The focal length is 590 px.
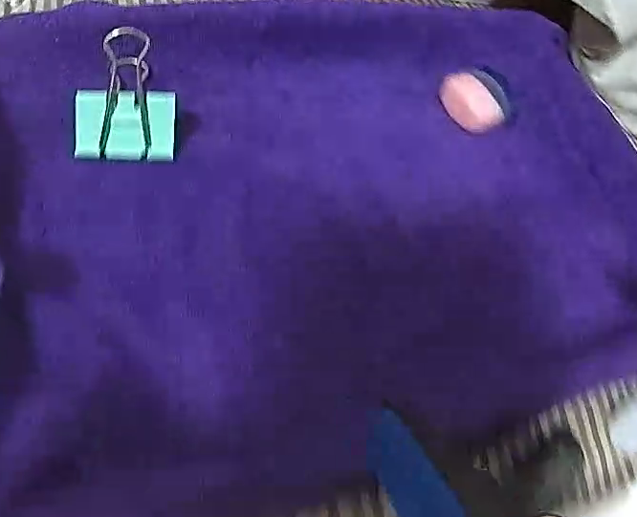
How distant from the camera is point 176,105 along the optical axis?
234 mm

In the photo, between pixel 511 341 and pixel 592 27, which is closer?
pixel 511 341

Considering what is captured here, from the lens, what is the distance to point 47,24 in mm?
223

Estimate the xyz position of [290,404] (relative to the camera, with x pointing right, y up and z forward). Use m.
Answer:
(-0.008, -0.050, 0.197)

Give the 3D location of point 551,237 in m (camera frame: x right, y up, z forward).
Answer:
(0.118, 0.010, 0.278)

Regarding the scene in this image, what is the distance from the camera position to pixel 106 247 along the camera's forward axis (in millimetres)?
207

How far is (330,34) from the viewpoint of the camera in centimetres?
28.3

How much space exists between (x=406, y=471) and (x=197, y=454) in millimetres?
96

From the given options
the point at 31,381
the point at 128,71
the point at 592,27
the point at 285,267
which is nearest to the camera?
the point at 31,381

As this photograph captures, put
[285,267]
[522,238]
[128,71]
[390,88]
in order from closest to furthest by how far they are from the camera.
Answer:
[285,267] → [128,71] → [522,238] → [390,88]

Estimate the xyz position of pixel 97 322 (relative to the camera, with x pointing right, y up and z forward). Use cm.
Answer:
(-7.5, -2.3, 19.0)

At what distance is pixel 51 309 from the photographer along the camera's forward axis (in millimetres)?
187

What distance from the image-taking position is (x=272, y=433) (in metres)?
0.189

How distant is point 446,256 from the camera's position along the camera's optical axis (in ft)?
0.824

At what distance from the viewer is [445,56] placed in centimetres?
31.8

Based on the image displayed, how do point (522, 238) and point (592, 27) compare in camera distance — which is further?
point (592, 27)

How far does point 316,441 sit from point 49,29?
20.3cm

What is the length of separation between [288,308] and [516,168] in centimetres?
15.7

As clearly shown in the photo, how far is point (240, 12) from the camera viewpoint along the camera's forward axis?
26.0 cm

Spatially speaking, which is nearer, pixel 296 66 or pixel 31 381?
pixel 31 381

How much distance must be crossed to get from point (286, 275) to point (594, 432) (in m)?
0.153

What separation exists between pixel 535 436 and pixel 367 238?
10.8 centimetres
